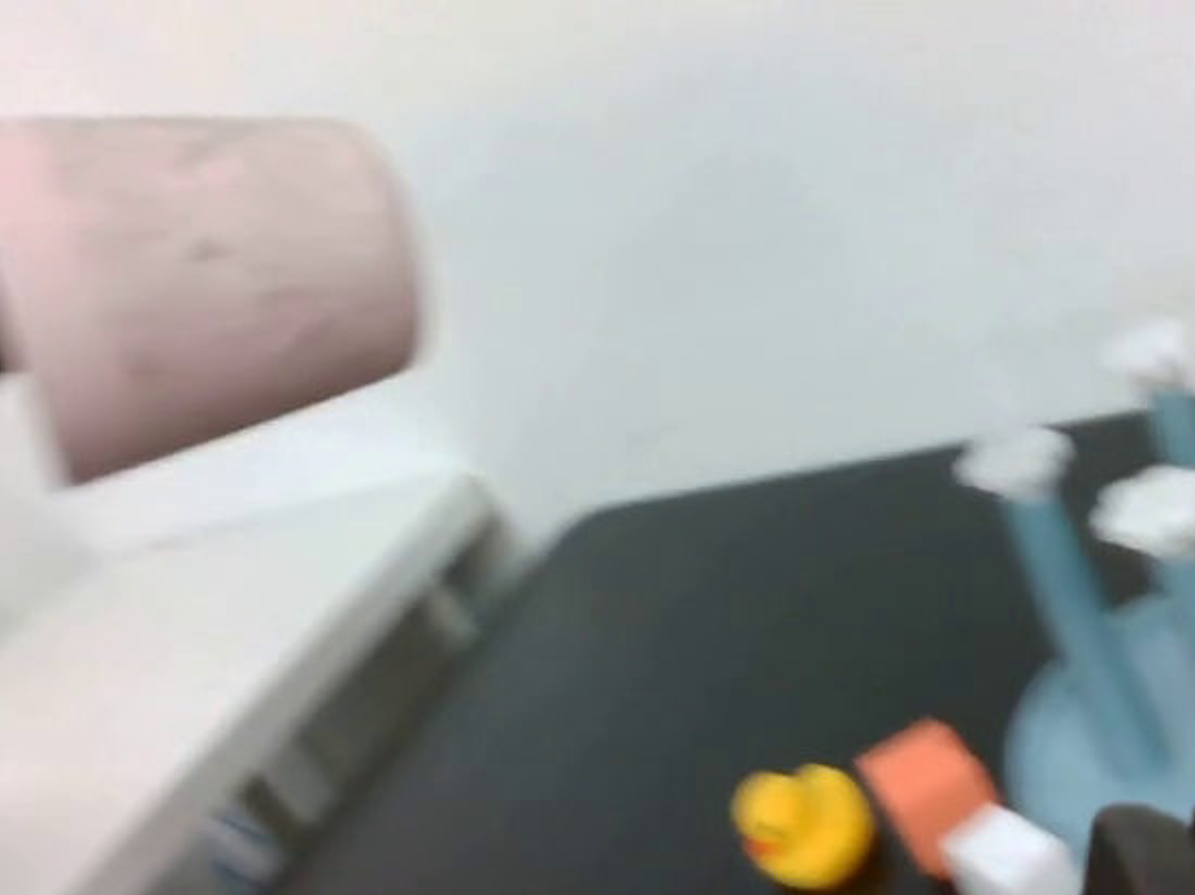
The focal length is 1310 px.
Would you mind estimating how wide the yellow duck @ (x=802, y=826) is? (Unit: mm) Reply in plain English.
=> Width-wise, the yellow duck @ (x=802, y=826) comes in at 51 mm.
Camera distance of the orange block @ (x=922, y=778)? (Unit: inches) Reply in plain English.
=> The orange block @ (x=922, y=778) is at a depth of 18.4 in.
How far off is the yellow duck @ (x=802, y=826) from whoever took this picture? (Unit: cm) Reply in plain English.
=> Looking through the camera, the yellow duck @ (x=802, y=826) is about 49.4 cm away.
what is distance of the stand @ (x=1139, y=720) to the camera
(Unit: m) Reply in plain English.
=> The stand @ (x=1139, y=720) is at a depth of 0.455 m.
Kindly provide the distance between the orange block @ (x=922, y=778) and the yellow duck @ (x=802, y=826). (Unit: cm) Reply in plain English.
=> The real-world distance between the orange block @ (x=922, y=778) and the yellow duck @ (x=802, y=826) is approximately 5.2 cm.
